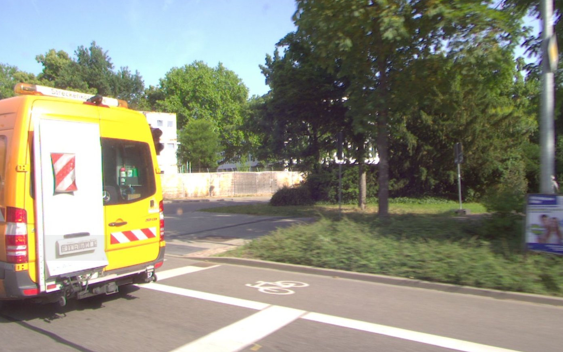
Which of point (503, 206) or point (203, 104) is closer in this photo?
point (503, 206)

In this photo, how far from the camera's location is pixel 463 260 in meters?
5.91

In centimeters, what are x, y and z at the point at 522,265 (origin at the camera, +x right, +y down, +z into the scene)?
(359, 128, 570)

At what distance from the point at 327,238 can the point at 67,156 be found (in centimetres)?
476

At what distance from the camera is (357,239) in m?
7.68

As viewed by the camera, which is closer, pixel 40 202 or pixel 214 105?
pixel 40 202

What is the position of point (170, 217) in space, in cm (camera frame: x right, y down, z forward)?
(-156, 56, 568)

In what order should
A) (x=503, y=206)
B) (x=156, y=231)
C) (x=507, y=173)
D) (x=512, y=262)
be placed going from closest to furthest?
(x=156, y=231) → (x=512, y=262) → (x=503, y=206) → (x=507, y=173)

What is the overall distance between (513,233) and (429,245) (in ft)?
7.11

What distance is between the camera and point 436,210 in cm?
1843

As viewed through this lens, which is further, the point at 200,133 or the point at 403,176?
the point at 200,133

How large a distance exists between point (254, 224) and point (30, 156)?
10.6m

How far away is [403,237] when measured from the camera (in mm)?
8175

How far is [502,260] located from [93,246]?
559 cm

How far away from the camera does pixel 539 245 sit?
19.4 feet

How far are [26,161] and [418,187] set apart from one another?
21707 millimetres

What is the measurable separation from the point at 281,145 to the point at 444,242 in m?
15.9

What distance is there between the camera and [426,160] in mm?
25007

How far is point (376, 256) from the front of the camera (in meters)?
6.76

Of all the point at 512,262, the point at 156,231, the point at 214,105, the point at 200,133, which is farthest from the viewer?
the point at 214,105

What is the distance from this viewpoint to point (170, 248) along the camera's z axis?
18.3 feet

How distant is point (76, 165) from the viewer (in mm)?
4476

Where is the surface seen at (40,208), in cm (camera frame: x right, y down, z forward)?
(-255, 34, 434)
